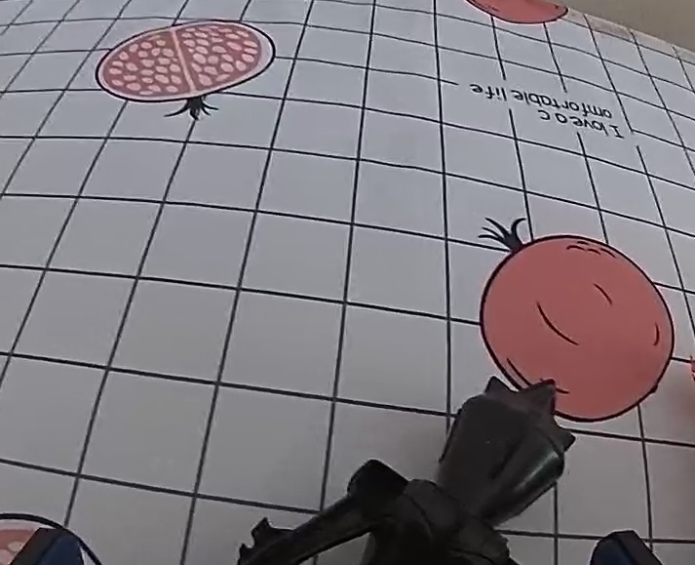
**Question:** depth from camera for pixel (130,183)
Use centimeters.
**Answer:** about 18.4cm

**Question:** depth from camera for pixel (216,20)
Use centimeters.
**Answer:** about 24.9cm

**Question:** depth from camera for pixel (463,164)
Use centimeters.
**Answer:** about 20.5cm

**Question:** depth from camera for pixel (397,201)
Use centimeters.
**Answer:** about 19.0cm

**Question:** depth from camera for pixel (326,356)
Use centimeters.
**Answer:** about 15.4cm

